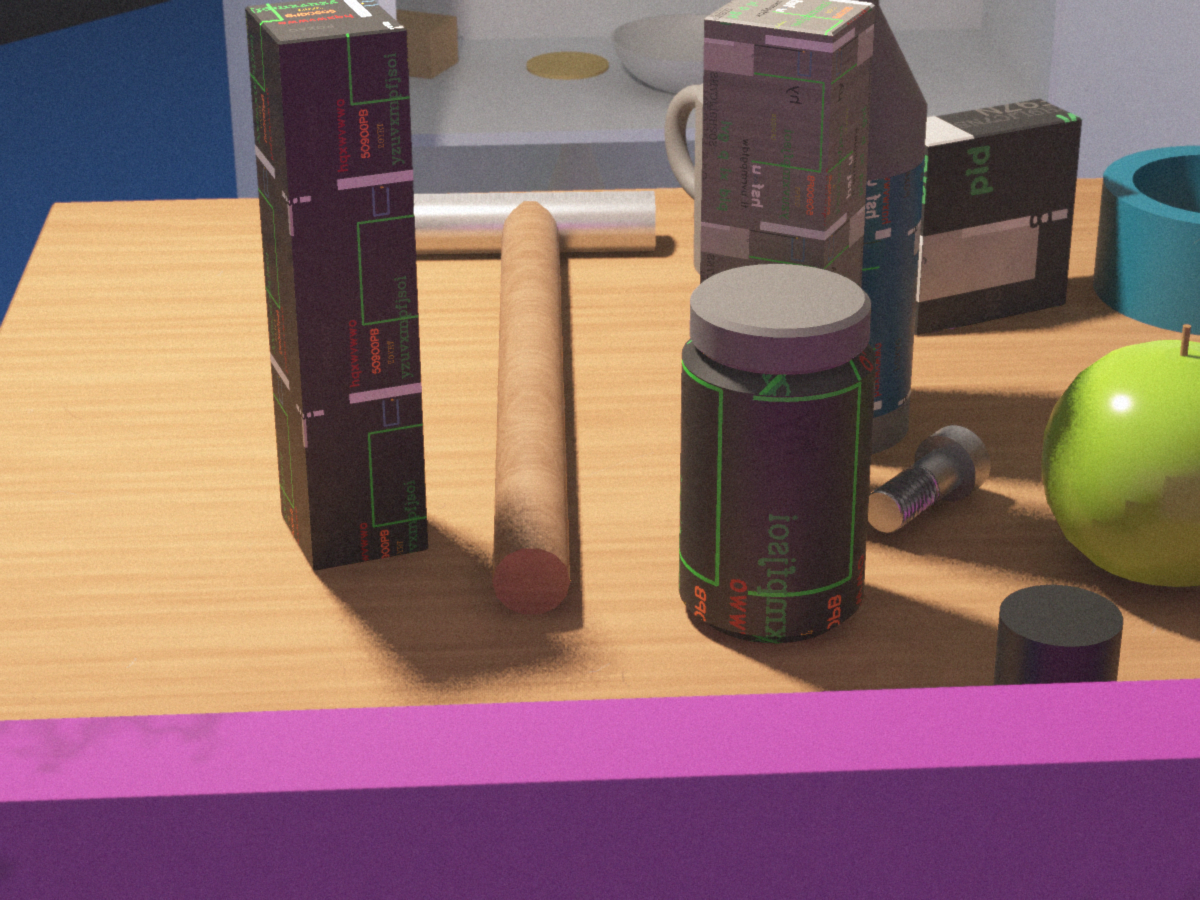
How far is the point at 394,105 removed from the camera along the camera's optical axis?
0.734 meters

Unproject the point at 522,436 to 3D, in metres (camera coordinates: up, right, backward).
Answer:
(0.005, -0.027, -0.828)

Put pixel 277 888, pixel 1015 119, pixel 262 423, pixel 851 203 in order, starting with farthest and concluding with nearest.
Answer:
pixel 1015 119 → pixel 262 423 → pixel 851 203 → pixel 277 888

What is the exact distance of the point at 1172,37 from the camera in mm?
2128

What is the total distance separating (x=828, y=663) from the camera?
0.740m

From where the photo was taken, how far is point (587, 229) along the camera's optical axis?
1037mm

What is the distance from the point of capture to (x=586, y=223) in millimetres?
1037

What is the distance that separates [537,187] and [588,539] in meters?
1.820

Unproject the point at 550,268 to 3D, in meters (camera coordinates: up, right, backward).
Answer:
(0.075, -0.020, -0.977)

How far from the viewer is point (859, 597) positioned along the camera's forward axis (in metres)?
0.757

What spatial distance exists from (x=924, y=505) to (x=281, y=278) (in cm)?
23.2

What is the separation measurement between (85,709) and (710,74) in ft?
0.923

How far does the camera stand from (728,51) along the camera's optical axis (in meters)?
0.759

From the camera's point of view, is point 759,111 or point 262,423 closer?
point 759,111

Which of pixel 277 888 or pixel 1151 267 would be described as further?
pixel 1151 267

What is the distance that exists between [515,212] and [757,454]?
1.127ft

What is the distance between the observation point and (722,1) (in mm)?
2523
